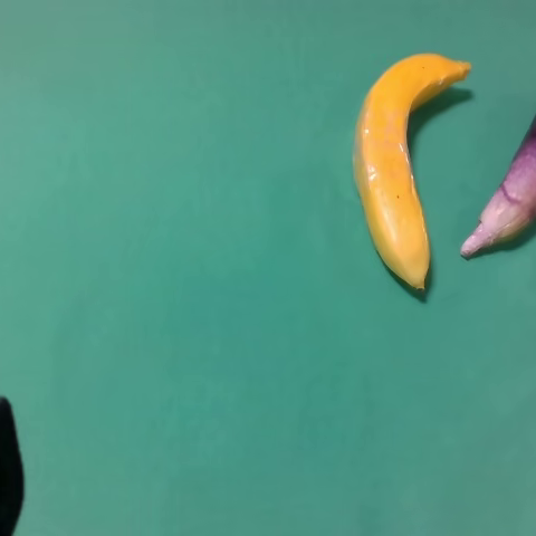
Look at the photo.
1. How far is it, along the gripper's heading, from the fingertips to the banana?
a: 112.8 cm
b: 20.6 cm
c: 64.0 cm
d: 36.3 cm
d
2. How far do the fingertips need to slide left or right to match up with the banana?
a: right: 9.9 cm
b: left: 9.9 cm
a
